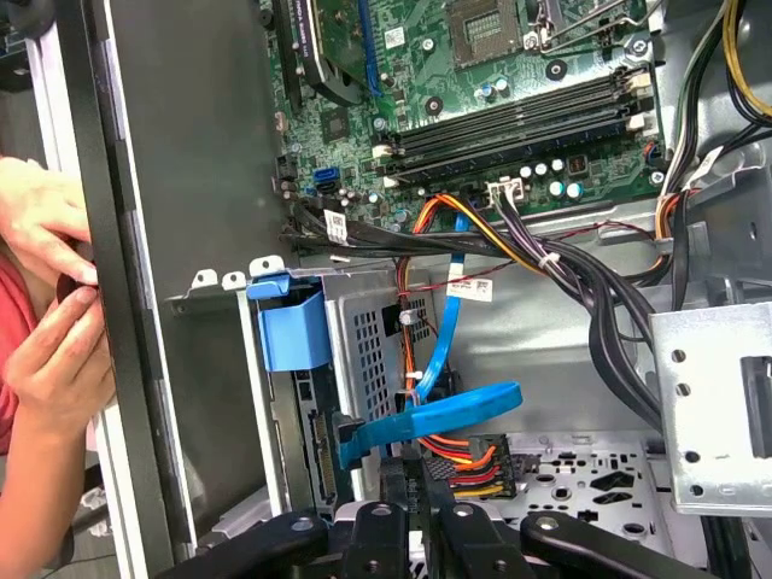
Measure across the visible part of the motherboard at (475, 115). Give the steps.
Physical size ≈ 24.7 cm
Edges: (275, 115), (658, 115)
Apparent size = 658 − 275 = 383 px
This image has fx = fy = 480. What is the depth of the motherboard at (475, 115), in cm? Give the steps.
Distance = focal length × physical size ÷ apparent size = 480 × 24.7 ÷ 383 = 31.0 cm
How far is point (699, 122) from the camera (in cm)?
25.7
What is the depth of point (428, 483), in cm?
13.5
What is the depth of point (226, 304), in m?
0.281
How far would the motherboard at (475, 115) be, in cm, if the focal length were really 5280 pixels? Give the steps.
Distance = focal length × physical size ÷ apparent size = 5280 × 24.7 ÷ 383 = 340.5 cm
